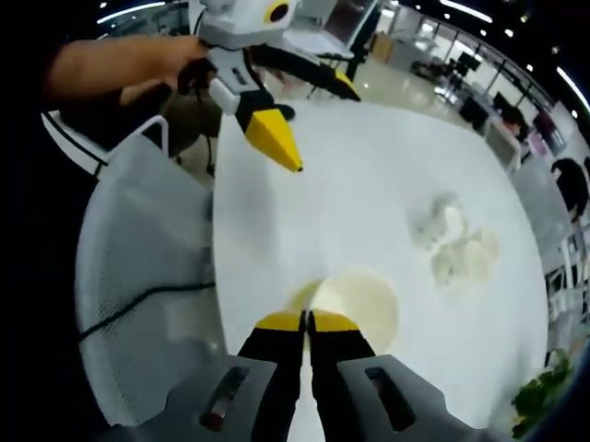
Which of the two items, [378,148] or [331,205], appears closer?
[331,205]

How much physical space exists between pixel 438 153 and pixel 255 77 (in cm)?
53.9

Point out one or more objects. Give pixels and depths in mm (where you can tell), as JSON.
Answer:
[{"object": "white paper cup", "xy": [361, 305], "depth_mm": 133}, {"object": "white mesh chair", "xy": [138, 275]}]

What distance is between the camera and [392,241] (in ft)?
0.980

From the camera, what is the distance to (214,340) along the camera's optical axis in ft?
0.746

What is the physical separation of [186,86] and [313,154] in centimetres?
26.2

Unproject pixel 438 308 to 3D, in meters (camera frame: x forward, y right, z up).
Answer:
(0.255, 0.229, -0.144)

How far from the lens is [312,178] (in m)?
0.332

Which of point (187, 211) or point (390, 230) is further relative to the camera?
point (390, 230)

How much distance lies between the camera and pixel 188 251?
23.9 cm

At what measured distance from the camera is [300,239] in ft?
0.921

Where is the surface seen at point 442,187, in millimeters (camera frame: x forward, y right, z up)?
(381, 330, 88)

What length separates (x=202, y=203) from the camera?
28.3 centimetres

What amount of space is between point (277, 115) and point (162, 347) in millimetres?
269

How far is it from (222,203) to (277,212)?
9.0 cm

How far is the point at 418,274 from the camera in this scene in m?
0.278

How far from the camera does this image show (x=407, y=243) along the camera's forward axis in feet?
0.987
